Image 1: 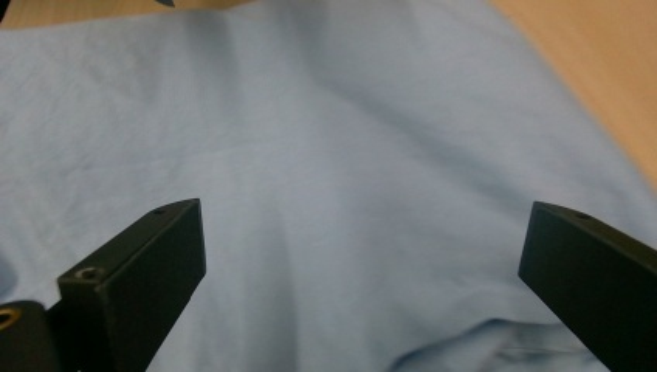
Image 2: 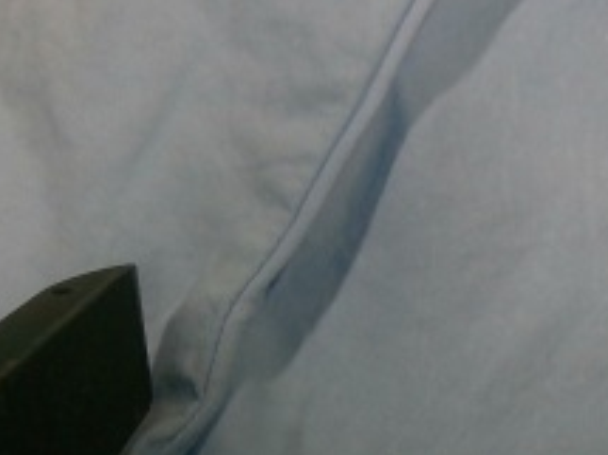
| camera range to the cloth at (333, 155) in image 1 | 7.1 inches. |
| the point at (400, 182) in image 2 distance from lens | 4.7 inches. |
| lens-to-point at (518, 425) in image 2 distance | 3.9 inches. |
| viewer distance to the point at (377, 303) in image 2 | 3.9 inches. |
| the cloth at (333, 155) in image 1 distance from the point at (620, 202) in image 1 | 5.8 inches. |
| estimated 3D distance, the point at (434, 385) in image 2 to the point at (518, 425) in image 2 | 0.6 inches. |
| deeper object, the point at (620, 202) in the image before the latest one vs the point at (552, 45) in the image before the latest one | The point at (552, 45) in the image before the latest one. |
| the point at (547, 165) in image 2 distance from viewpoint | 4.5 inches. |
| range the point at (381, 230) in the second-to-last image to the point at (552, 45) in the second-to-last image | 7.3 inches. |
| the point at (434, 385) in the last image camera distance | 4.1 inches. |
